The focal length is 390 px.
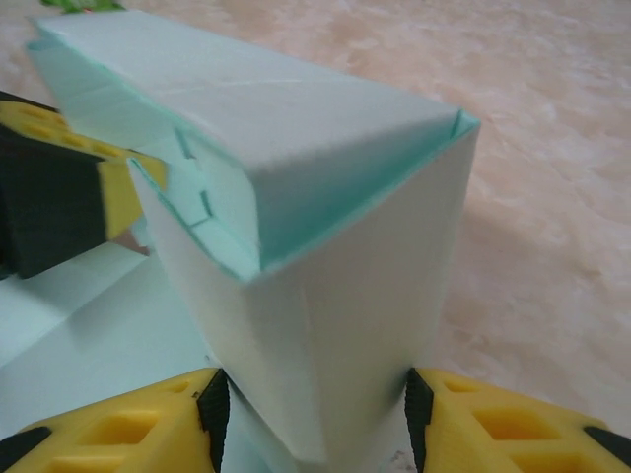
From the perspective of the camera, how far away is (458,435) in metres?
0.062

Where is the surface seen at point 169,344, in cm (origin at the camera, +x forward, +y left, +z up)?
(18.8, 7.1, -5.0)

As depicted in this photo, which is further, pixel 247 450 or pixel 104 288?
pixel 104 288

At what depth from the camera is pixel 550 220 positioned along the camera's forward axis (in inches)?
9.51

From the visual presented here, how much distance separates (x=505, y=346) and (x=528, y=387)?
0.071ft

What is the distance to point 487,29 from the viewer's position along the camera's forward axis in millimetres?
350

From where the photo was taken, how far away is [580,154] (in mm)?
272

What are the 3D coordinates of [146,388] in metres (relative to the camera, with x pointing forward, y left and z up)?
(0.078, 0.034, -0.030)

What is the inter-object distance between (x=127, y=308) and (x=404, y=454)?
15.0 cm

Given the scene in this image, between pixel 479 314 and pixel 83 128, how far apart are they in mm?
208

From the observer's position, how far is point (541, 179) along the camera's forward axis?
25.8 centimetres

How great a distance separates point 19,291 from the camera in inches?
7.86

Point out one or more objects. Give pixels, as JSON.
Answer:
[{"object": "box", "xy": [325, 305]}]

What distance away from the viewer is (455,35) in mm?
343

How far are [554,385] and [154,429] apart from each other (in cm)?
19.6

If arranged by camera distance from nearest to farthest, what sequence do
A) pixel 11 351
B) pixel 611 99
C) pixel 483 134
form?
1. pixel 11 351
2. pixel 483 134
3. pixel 611 99

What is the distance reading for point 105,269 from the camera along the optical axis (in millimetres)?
202

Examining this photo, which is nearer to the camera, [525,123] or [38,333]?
[38,333]
